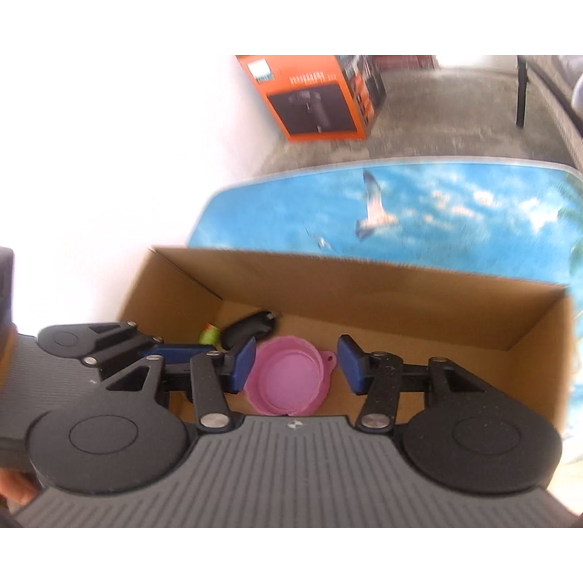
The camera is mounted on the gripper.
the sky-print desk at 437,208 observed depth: 261 mm
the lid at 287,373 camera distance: 238 mm
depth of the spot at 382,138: 1024 mm
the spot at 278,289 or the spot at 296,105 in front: The spot at 278,289
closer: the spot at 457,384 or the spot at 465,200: The spot at 457,384
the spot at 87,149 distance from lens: 575 mm
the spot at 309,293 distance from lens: 203 mm
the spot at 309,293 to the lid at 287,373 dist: 85 mm
